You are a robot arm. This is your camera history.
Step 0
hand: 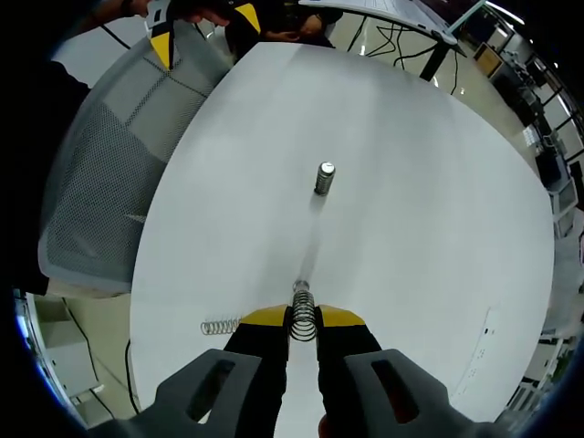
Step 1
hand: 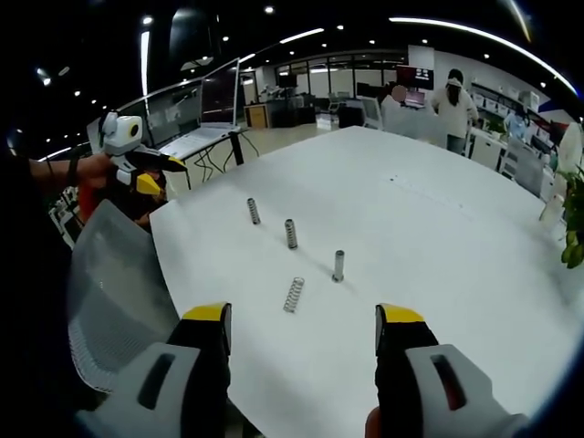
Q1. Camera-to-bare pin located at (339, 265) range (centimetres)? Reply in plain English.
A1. Measured from the camera, the bare pin located at (339, 265) is 25.0 cm away.

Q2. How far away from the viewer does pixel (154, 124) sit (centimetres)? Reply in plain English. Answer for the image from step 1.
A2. From the lens, pixel (154, 124) is about 410.2 cm away.

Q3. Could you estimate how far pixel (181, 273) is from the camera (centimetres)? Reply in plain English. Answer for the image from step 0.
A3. The estimated depth of pixel (181, 273) from the camera is 19.9 cm.

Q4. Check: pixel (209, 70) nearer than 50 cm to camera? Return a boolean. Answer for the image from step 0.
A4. True

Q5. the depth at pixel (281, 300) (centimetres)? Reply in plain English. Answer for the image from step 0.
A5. The camera is separated from pixel (281, 300) by 19.5 cm.

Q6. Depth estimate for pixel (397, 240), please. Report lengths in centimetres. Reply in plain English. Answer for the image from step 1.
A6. The range from the camera to pixel (397, 240) is 32.2 cm.

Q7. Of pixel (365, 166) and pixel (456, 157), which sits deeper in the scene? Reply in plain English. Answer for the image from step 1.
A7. Between pixel (365, 166) and pixel (456, 157), the object deeper in the scene is pixel (456, 157).

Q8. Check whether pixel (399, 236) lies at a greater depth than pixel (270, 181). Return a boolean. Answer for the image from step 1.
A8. False

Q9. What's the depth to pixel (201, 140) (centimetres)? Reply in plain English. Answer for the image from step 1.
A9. The distance from the camera to pixel (201, 140) is 53.6 cm.

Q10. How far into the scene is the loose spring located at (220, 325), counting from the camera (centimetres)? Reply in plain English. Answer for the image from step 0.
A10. The loose spring located at (220, 325) appears at a camera distance of 18.8 cm.

